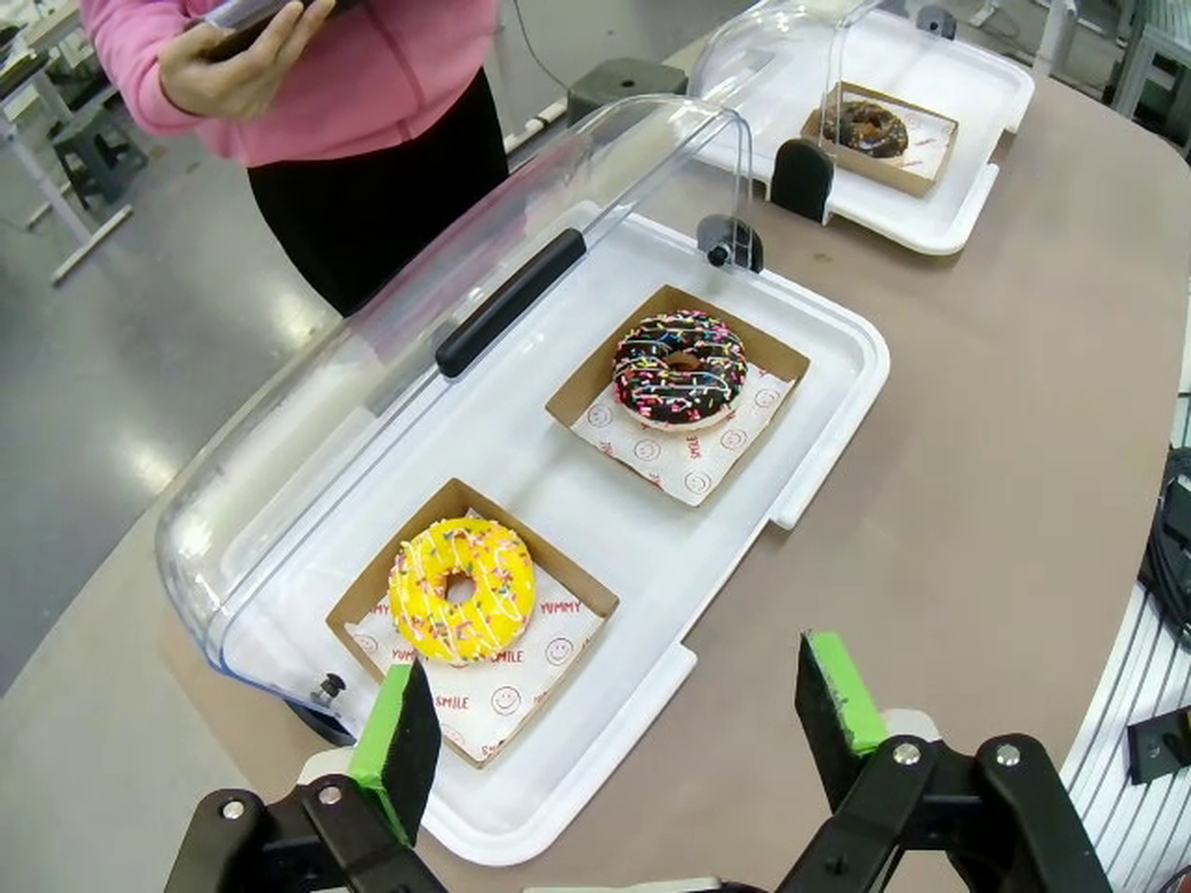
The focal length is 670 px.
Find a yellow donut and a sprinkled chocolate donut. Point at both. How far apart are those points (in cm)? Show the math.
Yellow donut: at (473, 631), depth ≈ 38.8 cm
Sprinkled chocolate donut: at (680, 367), depth ≈ 45.5 cm
Difference across the image ≈ 21.1 cm
Depth difference = 45.5 - 38.8 = 6.7 cm
Straight-line distance = √(difference across the image² + depth difference²) = √(21.1² + 6.7²) = 22.1 cm
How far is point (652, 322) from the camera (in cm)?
47.5
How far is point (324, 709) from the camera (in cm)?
35.7
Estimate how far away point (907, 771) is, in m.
0.085
